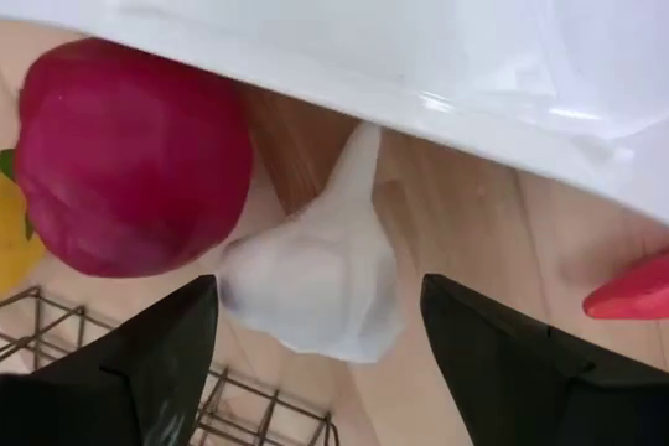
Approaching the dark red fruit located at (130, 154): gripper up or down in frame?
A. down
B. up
B.
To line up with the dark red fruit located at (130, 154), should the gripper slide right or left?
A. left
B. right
A.
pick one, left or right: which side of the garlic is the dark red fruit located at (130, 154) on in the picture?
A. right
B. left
B.
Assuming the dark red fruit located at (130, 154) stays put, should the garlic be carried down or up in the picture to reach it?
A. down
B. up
B.
